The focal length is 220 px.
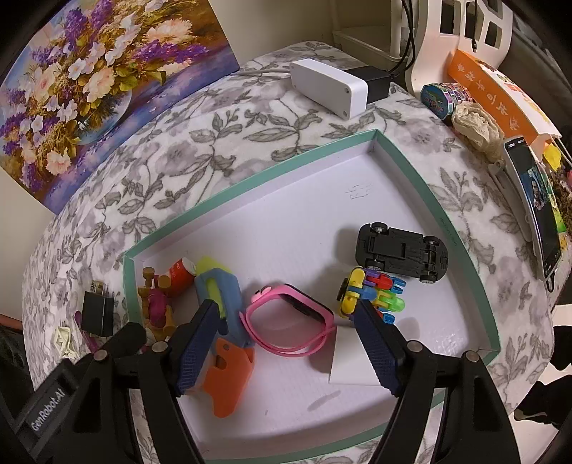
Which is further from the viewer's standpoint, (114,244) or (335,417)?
(114,244)

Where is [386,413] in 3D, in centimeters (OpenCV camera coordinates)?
(8.4, 13.9, 12.7)

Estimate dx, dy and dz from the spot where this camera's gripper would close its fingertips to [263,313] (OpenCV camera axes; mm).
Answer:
(-19, 20, 45)

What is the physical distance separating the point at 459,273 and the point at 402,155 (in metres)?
0.11

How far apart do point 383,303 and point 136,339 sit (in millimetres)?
163

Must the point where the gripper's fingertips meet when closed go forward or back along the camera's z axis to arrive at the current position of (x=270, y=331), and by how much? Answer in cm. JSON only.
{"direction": "forward", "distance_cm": 4.0}

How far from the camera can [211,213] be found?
201mm

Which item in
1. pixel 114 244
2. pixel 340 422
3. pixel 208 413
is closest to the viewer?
pixel 340 422

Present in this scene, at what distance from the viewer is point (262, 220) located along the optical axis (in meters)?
0.20

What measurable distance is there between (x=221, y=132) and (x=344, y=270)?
0.23 m

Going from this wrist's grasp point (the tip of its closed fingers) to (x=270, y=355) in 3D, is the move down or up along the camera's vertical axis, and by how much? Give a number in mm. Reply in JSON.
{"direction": "down", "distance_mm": 53}

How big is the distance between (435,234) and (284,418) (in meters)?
0.20

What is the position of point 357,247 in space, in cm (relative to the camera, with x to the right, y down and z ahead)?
(5.3, 0.1, 15.3)

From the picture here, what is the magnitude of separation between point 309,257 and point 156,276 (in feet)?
0.44

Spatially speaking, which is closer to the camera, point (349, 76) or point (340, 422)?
point (340, 422)

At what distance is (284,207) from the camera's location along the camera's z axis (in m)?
0.20

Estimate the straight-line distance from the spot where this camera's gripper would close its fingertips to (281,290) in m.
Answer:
0.03

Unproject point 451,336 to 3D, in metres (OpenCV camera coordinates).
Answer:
(0.141, 0.077, 0.134)

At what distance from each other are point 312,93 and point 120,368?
321 millimetres

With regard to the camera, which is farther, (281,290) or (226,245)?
(226,245)

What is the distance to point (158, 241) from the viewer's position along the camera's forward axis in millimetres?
202

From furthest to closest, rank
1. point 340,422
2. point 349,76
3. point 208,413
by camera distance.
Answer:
point 349,76, point 208,413, point 340,422

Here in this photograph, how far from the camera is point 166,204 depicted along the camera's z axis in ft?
0.77

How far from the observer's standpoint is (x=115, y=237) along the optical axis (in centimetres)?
24.2

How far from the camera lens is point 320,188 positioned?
19.9cm

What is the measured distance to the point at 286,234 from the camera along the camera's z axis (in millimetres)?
192

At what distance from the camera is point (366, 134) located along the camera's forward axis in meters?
0.18
